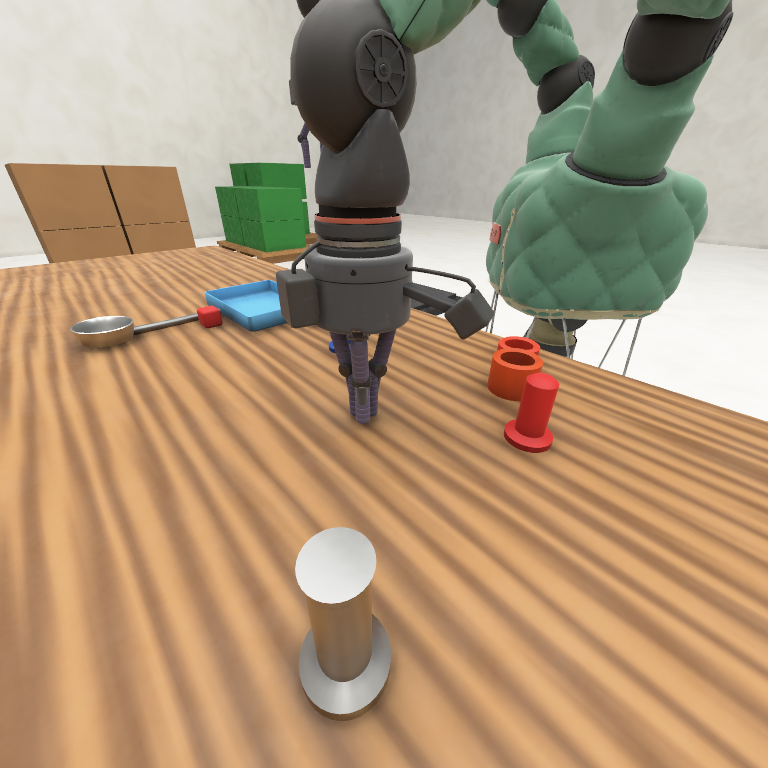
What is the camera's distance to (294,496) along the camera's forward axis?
0.862ft

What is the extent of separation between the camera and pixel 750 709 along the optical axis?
0.523 ft

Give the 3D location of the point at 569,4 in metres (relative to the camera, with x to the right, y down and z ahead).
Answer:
(3.448, -7.054, 6.528)

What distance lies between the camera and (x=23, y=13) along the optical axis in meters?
4.132

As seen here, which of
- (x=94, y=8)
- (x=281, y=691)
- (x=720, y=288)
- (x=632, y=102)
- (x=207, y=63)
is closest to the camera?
(x=281, y=691)

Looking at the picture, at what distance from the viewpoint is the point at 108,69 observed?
15.626 feet

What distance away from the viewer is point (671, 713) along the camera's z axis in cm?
15.8

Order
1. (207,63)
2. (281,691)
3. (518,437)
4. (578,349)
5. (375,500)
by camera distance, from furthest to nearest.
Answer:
(207,63), (578,349), (518,437), (375,500), (281,691)

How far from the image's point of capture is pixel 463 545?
229 mm

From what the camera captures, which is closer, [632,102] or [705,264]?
[632,102]

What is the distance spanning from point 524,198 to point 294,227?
449.0 centimetres

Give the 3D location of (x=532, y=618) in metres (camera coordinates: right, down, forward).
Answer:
(0.081, 0.128, 0.191)

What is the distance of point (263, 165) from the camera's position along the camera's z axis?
5.037 meters

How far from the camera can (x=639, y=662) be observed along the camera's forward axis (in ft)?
0.572

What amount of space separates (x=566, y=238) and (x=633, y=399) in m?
0.392

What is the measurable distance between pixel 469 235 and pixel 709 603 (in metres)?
7.525

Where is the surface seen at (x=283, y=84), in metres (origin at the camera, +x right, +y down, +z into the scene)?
(-1.801, -5.368, 6.294)

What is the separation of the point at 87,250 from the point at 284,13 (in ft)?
19.485

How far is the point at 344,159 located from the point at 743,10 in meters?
9.071

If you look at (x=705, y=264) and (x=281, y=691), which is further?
(x=705, y=264)

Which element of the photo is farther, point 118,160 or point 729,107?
point 729,107

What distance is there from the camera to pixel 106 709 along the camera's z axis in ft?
0.516

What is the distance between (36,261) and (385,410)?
20.793 feet
